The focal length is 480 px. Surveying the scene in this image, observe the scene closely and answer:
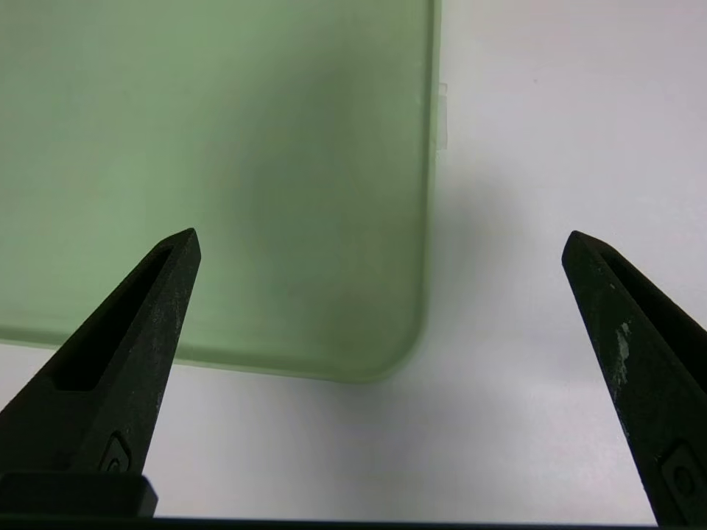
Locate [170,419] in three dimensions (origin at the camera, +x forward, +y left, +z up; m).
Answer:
(0.262, 0.102, -0.086)

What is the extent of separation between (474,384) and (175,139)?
0.655 ft

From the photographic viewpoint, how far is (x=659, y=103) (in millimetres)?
204

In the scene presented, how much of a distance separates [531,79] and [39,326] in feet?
0.992

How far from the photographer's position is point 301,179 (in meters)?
0.240

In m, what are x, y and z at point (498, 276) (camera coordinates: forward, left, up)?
(0.220, -0.066, -0.005)

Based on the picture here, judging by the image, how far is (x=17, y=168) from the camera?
28.3 cm

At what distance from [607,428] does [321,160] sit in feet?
0.586

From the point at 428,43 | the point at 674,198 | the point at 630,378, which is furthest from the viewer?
the point at 428,43

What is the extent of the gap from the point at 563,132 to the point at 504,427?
0.135 m

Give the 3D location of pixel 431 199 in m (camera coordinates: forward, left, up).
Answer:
(0.225, -0.036, 0.030)

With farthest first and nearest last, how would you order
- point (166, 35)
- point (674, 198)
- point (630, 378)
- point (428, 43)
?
point (166, 35) → point (428, 43) → point (674, 198) → point (630, 378)

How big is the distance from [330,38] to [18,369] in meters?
0.271

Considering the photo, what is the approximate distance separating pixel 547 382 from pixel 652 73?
140mm

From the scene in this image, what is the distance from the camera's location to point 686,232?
0.202 m

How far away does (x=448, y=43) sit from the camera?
0.225m

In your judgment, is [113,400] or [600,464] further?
[600,464]

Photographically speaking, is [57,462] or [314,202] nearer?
[57,462]

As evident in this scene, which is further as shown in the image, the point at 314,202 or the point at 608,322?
the point at 314,202

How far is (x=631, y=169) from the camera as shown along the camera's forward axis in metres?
0.207

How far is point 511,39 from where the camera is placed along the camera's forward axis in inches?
8.60

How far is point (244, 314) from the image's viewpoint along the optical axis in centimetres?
24.8

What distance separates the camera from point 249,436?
25.1 cm
